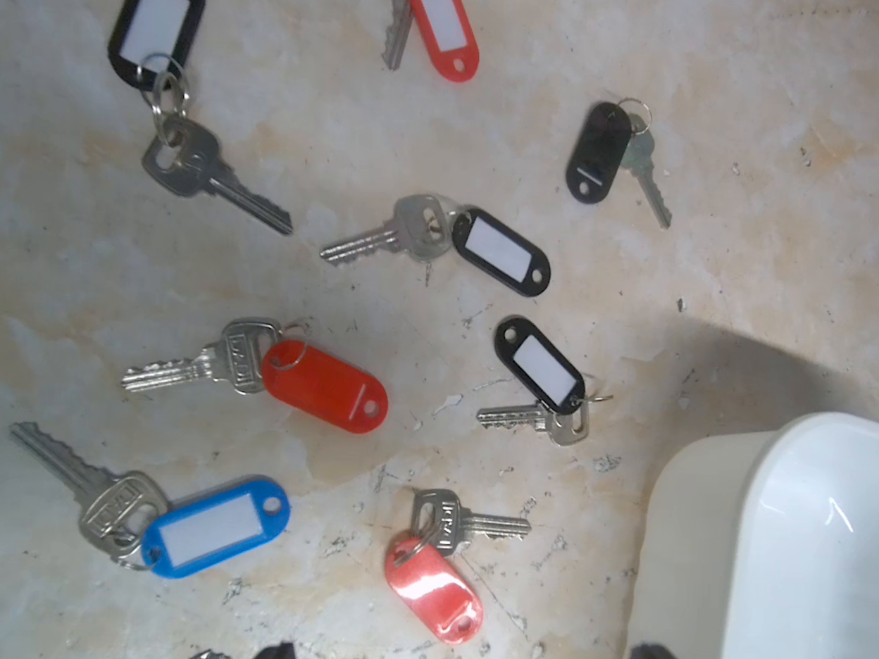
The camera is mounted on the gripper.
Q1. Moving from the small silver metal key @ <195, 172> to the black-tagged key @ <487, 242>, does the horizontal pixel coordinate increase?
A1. Yes.

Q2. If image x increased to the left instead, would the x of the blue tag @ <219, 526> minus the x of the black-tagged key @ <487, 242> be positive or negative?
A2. Positive.

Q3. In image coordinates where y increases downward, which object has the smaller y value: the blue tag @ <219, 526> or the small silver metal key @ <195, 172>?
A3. The small silver metal key.

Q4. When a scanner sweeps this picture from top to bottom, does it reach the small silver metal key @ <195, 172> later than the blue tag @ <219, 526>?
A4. No.

